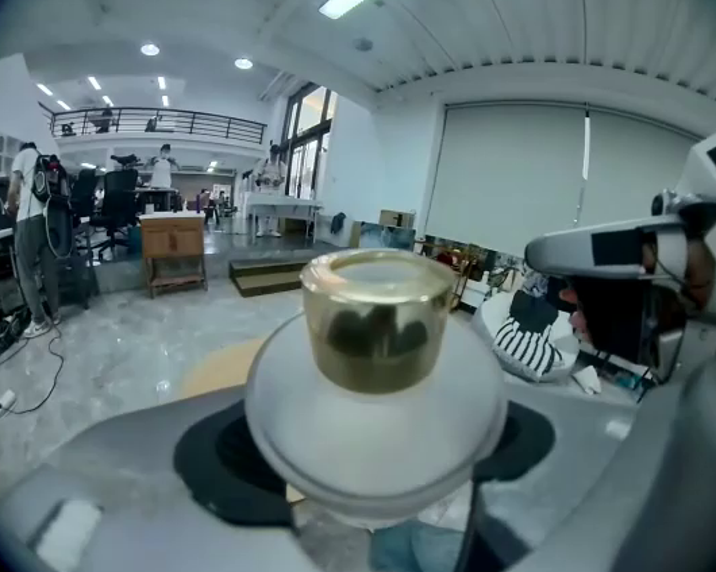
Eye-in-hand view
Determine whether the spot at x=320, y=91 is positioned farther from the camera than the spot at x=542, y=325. yes
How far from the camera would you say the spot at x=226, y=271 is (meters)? 2.09 m
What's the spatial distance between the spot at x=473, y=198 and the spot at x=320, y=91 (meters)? 4.46 m
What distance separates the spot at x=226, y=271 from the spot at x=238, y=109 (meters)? 6.21 m
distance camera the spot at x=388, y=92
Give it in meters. 2.12 m
